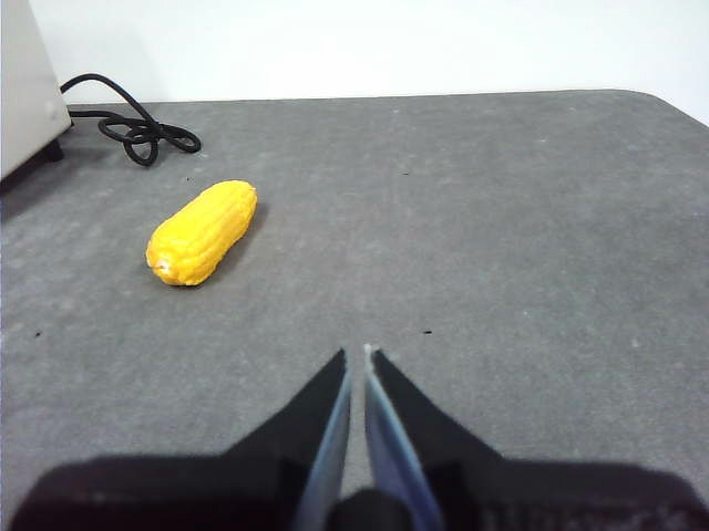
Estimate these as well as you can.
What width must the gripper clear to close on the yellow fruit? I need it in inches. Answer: 1.8 inches
